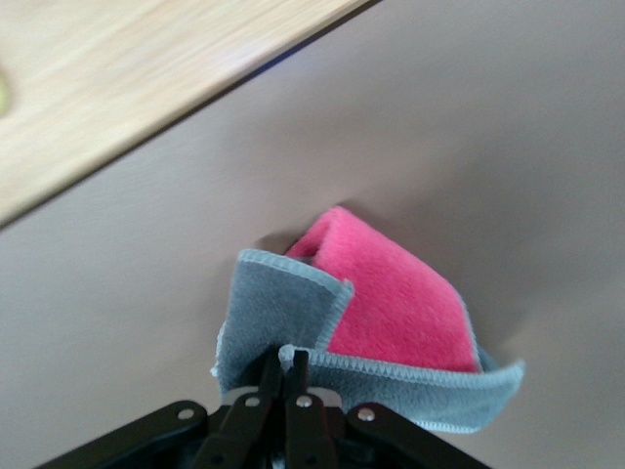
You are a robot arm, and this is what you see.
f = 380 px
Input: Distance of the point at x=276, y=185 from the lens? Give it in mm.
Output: Looks like 179 mm.
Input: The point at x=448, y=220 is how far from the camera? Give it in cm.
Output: 18.9 cm or so.
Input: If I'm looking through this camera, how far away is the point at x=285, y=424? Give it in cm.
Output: Roughly 10.3 cm from the viewpoint.
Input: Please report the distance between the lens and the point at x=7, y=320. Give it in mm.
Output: I'd say 191 mm.
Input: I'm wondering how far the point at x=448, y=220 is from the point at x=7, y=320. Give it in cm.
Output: I'd say 22.9 cm.
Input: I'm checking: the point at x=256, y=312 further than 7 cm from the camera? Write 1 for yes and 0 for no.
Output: 1
